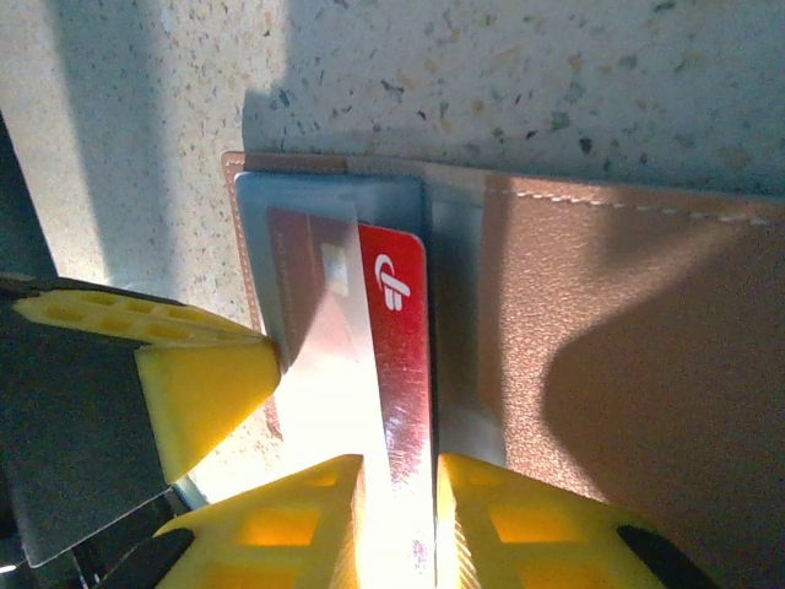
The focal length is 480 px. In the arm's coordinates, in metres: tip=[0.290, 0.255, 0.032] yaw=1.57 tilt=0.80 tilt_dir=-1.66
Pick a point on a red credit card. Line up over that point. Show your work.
Red credit card: pixel (401, 322)
Where the gripper would land: (469, 429)
Offset right in the image ≈ -0.010 m
Offset up in the image ≈ 0.027 m
Image right, in the arm's axes = (cos(yaw), sin(yaw)) = (cos(1.57), sin(1.57)) = (0.001, 1.000)
Image up, in the arm's axes = (-sin(yaw), cos(yaw)) = (-1.000, 0.001)
Move = offset right · image right + offset up · image up = -0.010 · (0.001, 1.000) + 0.027 · (-1.000, 0.001) = (-0.027, -0.010) m
Goal = tip + move = (0.290, 0.255) + (-0.027, -0.010) = (0.263, 0.245) m
Length of the move = √((-0.027)² + (-0.010)²) = 0.029 m
Lined up already (within 0.02 m)? 0.029 ≥ 0.02, so no
